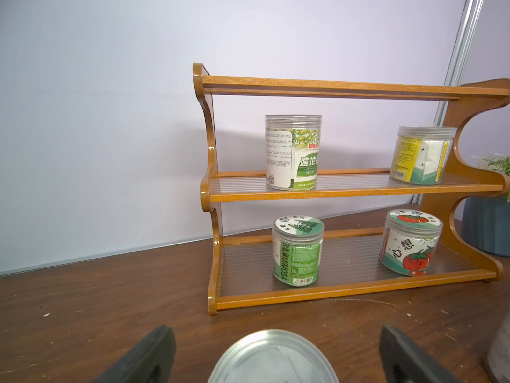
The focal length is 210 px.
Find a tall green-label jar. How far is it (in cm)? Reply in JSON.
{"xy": [293, 152], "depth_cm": 30.3}
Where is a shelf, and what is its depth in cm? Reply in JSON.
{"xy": [347, 194], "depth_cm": 31.3}
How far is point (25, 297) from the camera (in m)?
0.351
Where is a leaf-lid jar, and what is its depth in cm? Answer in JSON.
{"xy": [299, 252], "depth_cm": 32.2}
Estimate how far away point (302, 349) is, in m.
0.140
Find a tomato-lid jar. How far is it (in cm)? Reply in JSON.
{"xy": [411, 245], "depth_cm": 35.0}
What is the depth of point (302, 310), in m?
0.324
